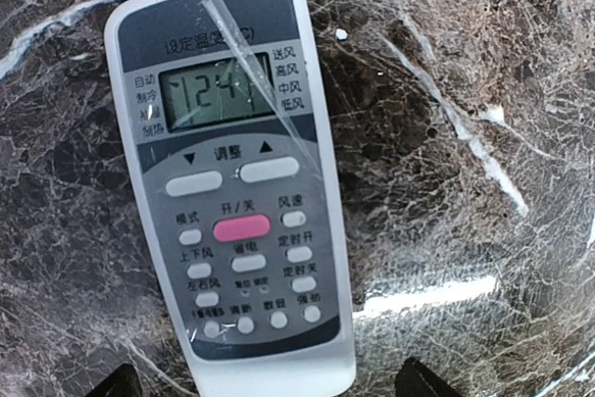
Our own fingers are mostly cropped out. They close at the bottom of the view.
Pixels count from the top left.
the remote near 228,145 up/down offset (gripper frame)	up 6.4 centimetres
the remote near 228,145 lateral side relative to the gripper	left
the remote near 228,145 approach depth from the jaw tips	2.0 centimetres
